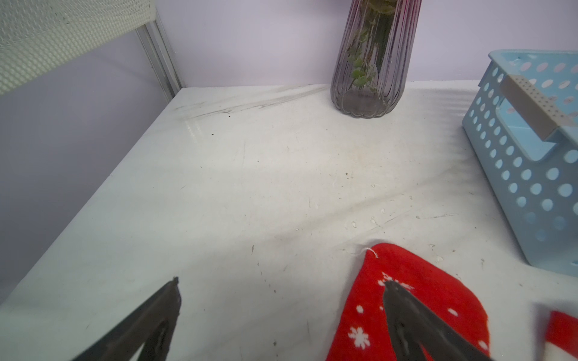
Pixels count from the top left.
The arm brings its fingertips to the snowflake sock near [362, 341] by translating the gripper 5.1 centimetres right, 6.2 centimetres down and 1.1 centimetres forward.
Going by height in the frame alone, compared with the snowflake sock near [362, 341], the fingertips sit higher.
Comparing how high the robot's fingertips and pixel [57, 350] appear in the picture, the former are higher.
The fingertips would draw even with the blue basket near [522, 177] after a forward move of 8.6 centimetres.
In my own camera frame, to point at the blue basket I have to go up.
